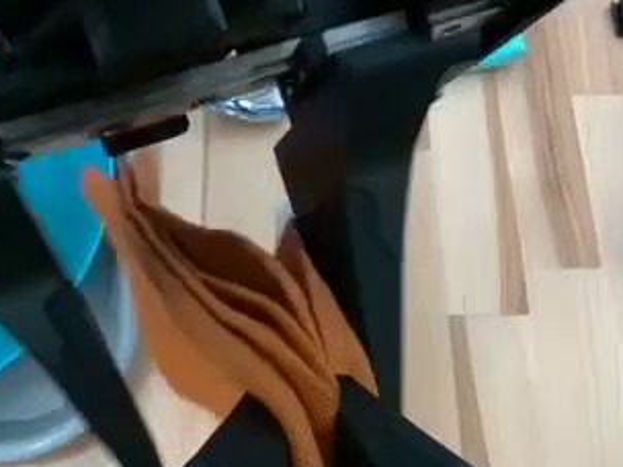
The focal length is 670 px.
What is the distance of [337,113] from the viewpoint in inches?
5.30

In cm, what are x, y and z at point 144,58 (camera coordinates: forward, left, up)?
(11.7, 2.9, 3.0)

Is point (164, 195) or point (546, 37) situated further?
point (546, 37)

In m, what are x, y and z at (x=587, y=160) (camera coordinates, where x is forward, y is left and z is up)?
(0.406, -0.159, 0.041)

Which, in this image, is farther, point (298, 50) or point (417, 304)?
point (417, 304)

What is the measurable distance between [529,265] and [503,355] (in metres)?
0.06

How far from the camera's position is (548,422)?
34.2 centimetres

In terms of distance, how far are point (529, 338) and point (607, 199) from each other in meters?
0.10

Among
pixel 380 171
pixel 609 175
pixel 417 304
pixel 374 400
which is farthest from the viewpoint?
pixel 609 175

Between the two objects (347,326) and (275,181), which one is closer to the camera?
(347,326)

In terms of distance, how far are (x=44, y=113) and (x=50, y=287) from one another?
3.4 cm

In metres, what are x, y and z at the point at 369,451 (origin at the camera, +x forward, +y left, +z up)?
(0.076, -0.007, -0.025)

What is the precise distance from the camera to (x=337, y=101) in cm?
13.4

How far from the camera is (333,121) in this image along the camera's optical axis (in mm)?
137

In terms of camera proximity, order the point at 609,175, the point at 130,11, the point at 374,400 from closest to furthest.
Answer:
the point at 374,400
the point at 130,11
the point at 609,175

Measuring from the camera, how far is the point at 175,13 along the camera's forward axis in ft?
0.39

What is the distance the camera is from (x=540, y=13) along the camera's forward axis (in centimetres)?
15.8

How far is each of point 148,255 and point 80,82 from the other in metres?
0.03

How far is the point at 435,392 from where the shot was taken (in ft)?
1.13

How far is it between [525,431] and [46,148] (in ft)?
0.94

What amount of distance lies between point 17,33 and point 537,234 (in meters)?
0.32

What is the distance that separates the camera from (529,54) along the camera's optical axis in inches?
17.05

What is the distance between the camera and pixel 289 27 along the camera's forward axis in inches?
5.40
